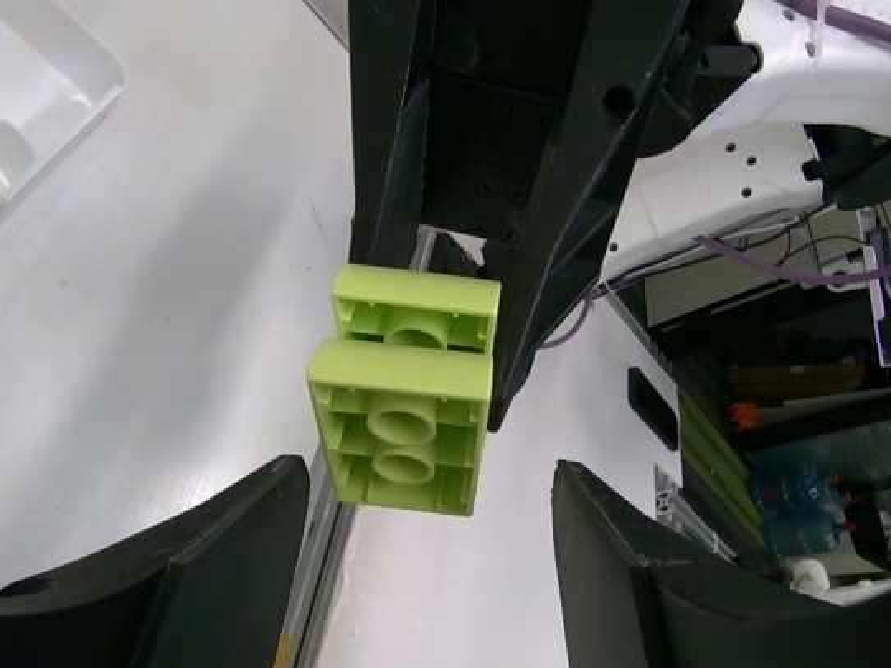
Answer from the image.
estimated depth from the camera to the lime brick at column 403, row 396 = 11.4 cm
